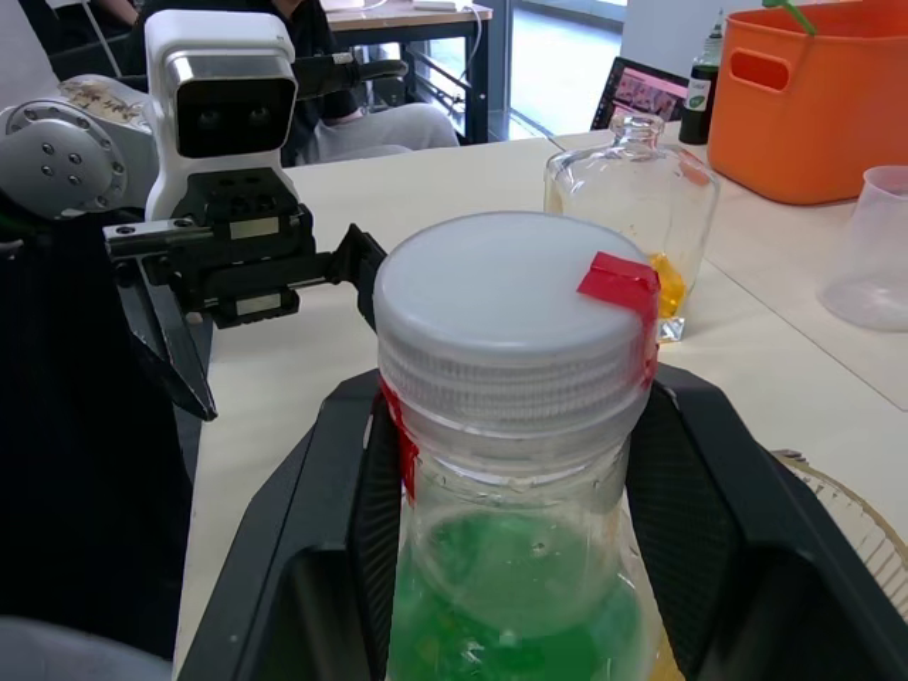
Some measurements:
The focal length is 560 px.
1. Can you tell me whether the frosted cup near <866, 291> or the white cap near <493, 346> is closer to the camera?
The white cap.
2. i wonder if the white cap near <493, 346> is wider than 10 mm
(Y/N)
Y.
